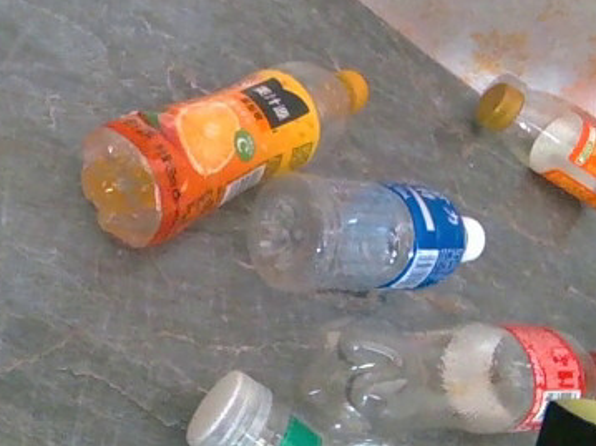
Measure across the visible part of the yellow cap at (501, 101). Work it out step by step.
Physical size ≈ 3.8 cm
Edges: (485, 126), (512, 86)
Size in the image = √((512 - 485)² + (126 - 86)²) = 48 px
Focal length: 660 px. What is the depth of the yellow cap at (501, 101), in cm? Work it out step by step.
Depth = focal length × physical size / size in the image = 660 × 3.8 / 48 = 52.2 cm
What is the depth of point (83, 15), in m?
0.401
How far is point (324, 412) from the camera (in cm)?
32.7
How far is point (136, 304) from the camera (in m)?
0.326
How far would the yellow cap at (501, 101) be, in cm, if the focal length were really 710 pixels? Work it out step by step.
Depth = focal length × physical size / size in the image = 710 × 3.8 / 48 = 56.2 cm
